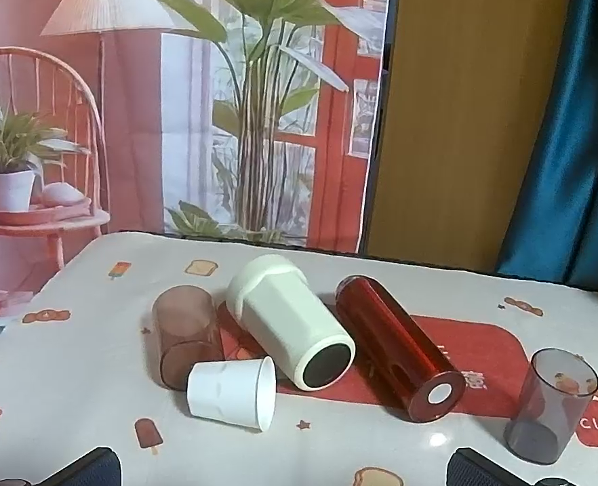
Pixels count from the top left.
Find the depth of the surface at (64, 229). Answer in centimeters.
93.4 cm
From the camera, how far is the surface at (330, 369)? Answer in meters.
0.476 m
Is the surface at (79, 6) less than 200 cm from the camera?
Yes
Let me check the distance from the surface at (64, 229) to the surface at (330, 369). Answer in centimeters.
69.2 cm
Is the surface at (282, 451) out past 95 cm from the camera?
No
